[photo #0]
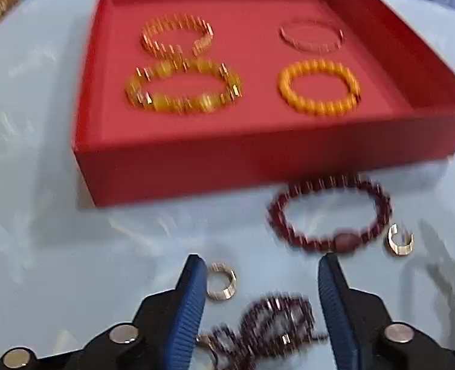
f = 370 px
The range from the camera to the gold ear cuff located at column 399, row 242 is 192 millimeters.
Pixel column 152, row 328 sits 84 millimeters from the camera.
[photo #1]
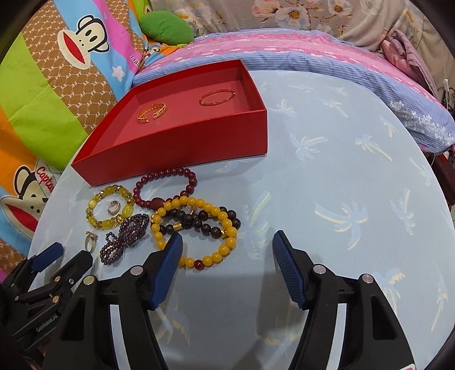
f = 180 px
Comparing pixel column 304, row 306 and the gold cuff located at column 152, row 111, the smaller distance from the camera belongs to pixel column 304, row 306.
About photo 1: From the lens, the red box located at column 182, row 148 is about 158 millimeters away.
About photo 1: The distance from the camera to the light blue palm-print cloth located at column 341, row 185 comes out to 138 millimeters.
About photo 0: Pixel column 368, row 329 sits 79 millimeters from the camera.
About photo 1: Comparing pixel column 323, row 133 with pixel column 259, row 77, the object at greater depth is pixel column 259, row 77.
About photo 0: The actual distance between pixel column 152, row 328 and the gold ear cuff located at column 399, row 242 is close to 158 millimeters.
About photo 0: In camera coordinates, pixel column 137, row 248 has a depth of 183 millimeters.
